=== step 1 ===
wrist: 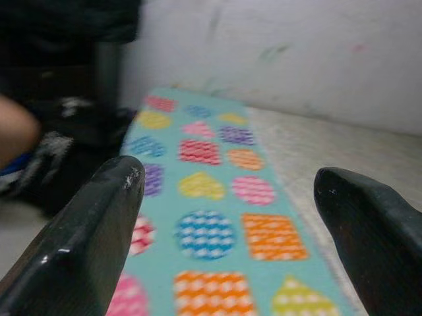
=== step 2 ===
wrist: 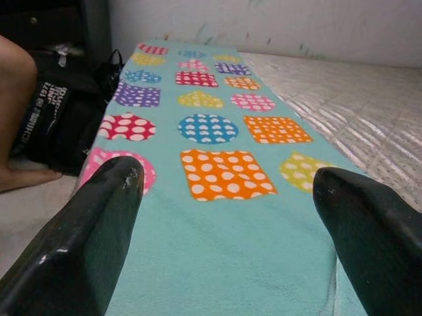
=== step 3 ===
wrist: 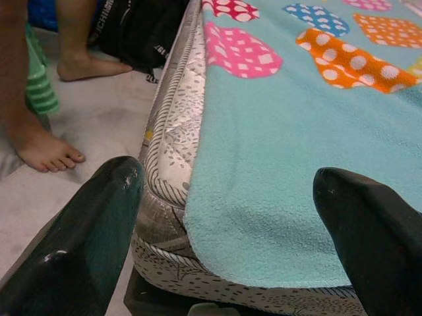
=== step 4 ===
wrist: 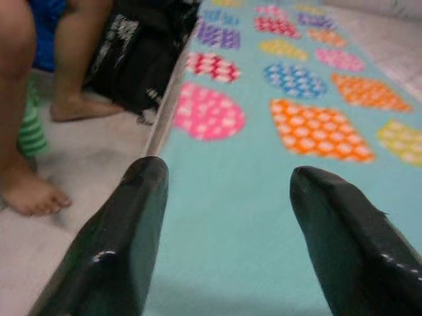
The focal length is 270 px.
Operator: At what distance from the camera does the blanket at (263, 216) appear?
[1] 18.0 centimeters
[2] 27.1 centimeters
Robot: 2
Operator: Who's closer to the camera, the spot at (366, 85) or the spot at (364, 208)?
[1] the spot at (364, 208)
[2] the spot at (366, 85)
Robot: 1
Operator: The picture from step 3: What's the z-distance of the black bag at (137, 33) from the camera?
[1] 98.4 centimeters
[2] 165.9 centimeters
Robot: 1
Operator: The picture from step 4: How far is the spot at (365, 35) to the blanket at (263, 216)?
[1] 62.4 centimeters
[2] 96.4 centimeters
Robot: 2
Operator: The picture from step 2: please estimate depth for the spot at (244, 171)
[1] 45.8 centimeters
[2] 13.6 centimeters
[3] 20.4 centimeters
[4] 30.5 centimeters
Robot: 1
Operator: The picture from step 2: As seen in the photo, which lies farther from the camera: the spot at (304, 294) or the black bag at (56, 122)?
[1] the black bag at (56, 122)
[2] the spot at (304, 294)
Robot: 1
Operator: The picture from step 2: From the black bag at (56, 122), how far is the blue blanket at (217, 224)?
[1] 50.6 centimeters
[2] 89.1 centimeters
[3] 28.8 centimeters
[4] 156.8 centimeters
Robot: 2
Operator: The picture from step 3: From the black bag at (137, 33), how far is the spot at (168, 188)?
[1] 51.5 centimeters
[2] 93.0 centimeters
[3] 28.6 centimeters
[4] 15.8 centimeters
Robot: 2
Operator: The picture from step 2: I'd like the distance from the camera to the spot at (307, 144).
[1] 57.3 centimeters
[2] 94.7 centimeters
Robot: 1
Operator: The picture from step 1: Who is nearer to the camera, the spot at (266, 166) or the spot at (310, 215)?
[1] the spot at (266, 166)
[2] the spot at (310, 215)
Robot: 2
